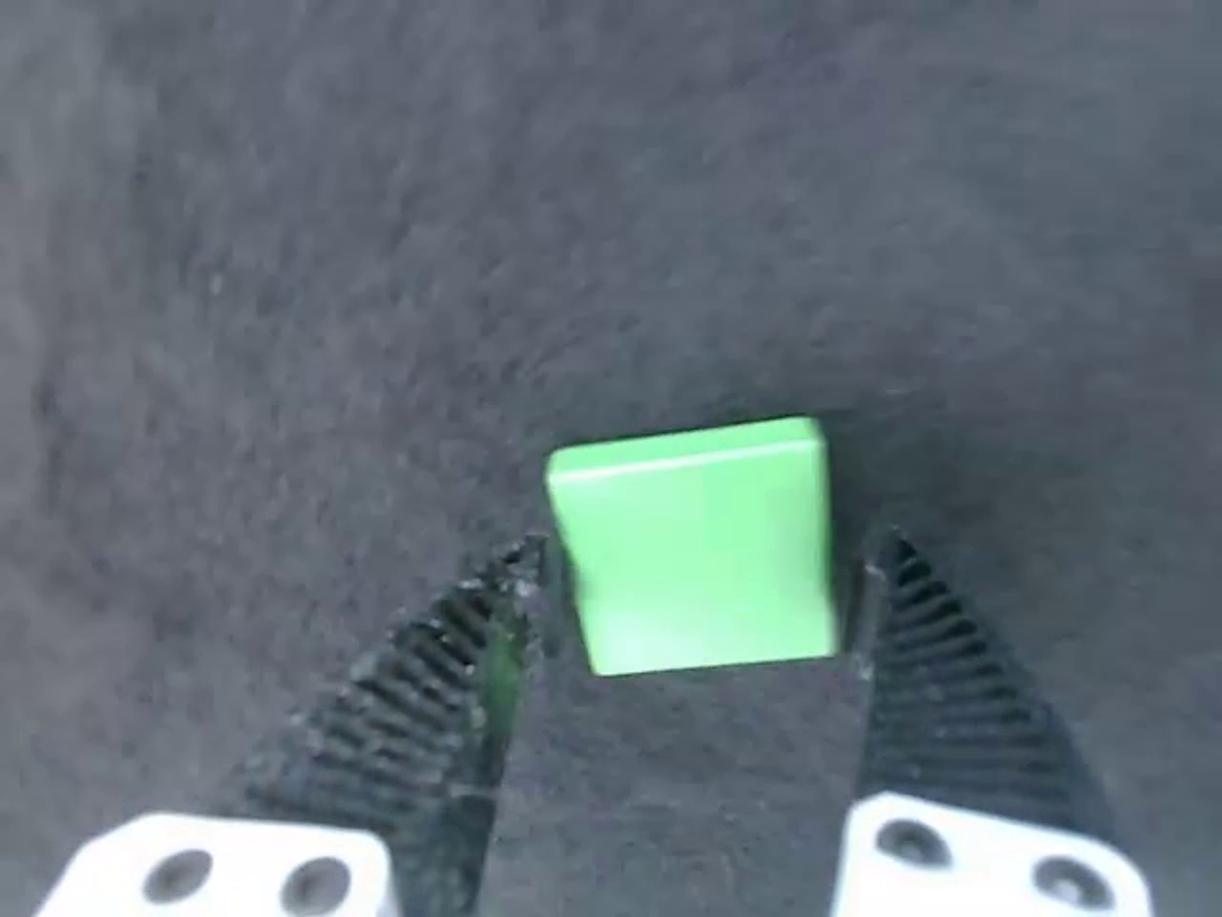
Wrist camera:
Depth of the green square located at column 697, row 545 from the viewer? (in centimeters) 11.8 centimeters
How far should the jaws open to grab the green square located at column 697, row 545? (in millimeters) 36 millimeters
